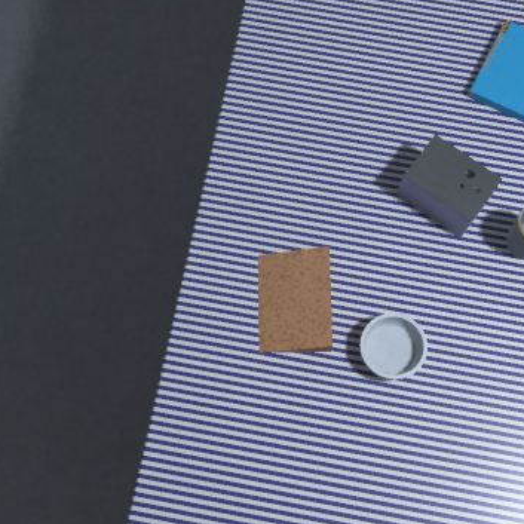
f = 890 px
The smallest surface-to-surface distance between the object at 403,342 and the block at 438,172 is 4.3 inches.
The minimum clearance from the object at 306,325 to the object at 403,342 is 1.1 inches.
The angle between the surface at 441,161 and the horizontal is 0°.
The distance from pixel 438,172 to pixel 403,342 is 6.9 inches.
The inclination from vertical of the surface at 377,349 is 90°.
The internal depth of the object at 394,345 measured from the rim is 0.7 inches.
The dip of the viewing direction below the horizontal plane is 72°.
